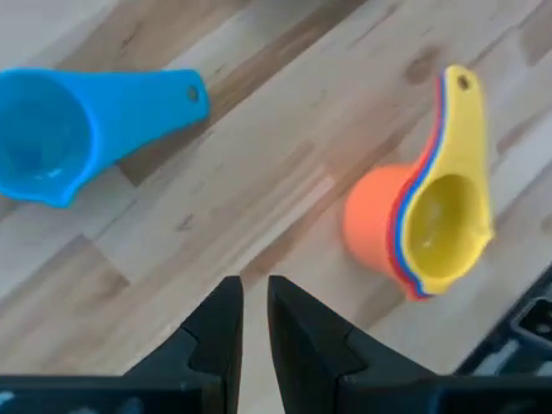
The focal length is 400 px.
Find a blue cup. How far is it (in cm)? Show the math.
Location: (51, 122)
Edge pixels: (75, 193), (76, 73)
Apparent size = √((76 - 75)² + (193 - 73)²) = 120 px
True size ≈ 5.8 cm
Distance from the camera = focal length × true size / apparent size = 400 × 5.8 / 120 = 19.3 cm
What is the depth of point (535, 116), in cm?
35.3
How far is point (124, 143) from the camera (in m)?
0.21
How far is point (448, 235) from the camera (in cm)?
27.5
